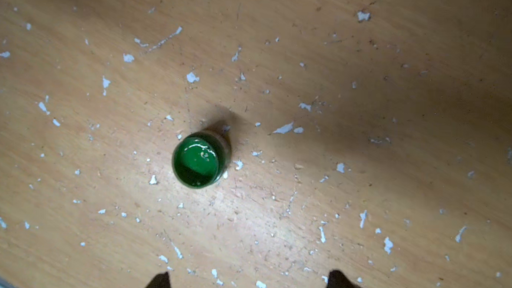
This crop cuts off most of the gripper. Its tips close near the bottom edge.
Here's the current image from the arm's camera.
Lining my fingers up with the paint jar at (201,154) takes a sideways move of 2.6 cm left.
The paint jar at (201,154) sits 15.1 cm from the camera.
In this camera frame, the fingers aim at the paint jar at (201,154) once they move up.
